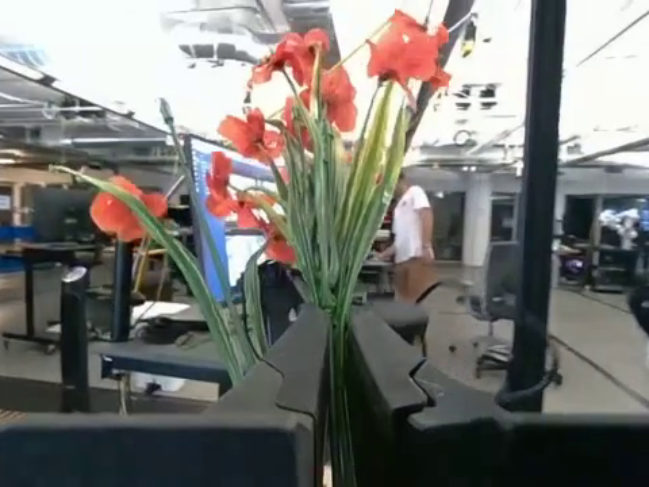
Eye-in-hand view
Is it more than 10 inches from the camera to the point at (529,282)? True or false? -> True
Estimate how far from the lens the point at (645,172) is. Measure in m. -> 5.177
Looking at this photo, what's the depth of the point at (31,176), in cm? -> 482.2
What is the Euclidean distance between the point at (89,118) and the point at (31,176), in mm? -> 956
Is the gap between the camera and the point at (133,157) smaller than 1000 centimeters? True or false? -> True
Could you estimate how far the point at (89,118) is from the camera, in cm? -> 493.3
